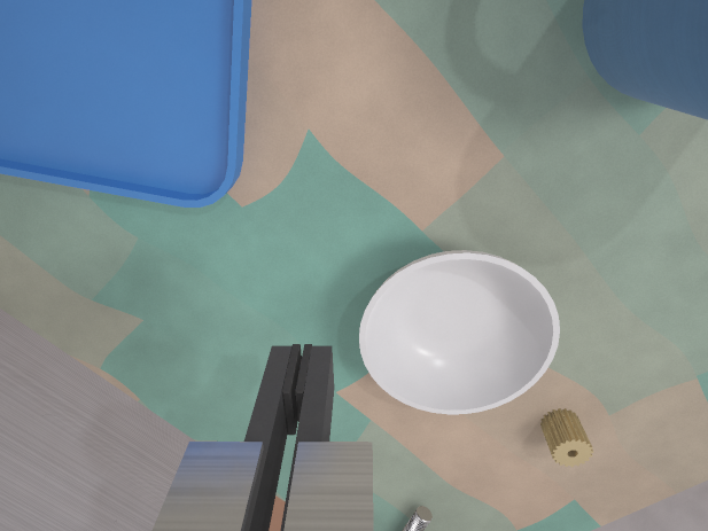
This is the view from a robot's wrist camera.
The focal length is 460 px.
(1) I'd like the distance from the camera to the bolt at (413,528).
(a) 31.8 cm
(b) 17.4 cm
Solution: a
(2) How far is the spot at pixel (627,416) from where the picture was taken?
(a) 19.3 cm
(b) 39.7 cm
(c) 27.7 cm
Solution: c
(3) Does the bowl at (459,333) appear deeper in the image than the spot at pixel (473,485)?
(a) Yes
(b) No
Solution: b
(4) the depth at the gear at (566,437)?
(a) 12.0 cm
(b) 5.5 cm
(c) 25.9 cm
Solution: c
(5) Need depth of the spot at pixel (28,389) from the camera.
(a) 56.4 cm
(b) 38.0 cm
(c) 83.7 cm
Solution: a
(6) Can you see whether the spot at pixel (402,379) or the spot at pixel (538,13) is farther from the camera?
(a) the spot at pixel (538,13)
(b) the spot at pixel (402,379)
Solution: b
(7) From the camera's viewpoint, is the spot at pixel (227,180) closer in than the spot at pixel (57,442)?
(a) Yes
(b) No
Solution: a
